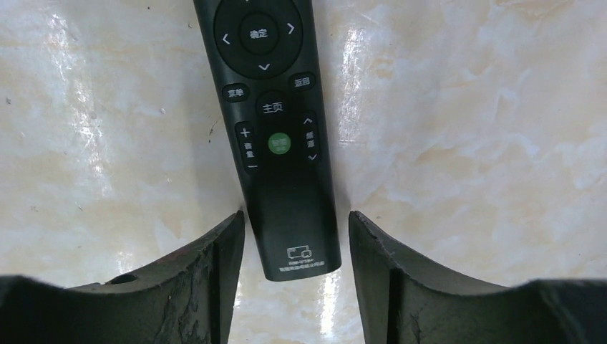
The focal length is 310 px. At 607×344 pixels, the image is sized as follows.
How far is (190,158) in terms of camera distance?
0.444ft

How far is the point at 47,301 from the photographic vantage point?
0.038 m

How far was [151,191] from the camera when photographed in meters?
0.140

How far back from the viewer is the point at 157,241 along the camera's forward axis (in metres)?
0.152

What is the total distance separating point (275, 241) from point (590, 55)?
0.161m

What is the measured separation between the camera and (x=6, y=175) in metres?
0.130

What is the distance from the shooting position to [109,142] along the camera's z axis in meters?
0.129

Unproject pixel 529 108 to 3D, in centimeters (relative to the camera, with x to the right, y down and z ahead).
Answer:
(10.4, -3.0, 14.2)

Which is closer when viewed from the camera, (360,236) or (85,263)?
(360,236)

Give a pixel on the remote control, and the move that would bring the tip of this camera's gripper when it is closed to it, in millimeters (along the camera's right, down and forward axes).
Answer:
[287, 143], offset (-2, -32, -28)

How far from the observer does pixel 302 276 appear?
5.97 inches

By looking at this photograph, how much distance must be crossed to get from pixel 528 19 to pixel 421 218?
0.099 m

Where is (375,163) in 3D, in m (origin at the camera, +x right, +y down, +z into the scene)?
(0.034, -0.005, 0.146)

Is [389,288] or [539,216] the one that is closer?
[389,288]

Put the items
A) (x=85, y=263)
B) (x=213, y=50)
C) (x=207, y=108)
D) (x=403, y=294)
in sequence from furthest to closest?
(x=85, y=263) → (x=207, y=108) → (x=213, y=50) → (x=403, y=294)

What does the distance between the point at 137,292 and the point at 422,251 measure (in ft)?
0.507

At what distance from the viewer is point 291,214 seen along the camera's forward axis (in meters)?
0.135

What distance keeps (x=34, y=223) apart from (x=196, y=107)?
96mm
